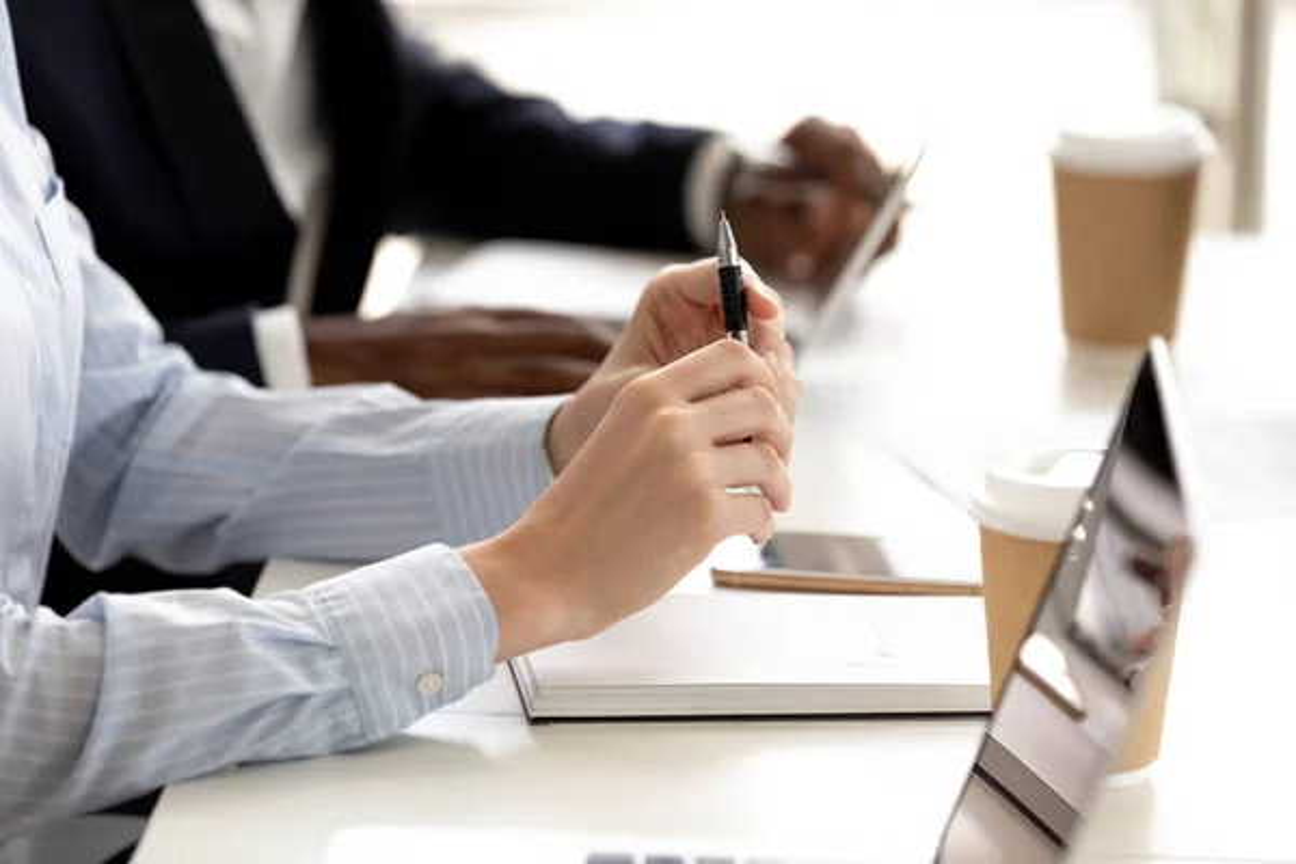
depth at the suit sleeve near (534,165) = 2.1 metres
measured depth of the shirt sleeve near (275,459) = 1.5 metres
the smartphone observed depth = 1.4 metres
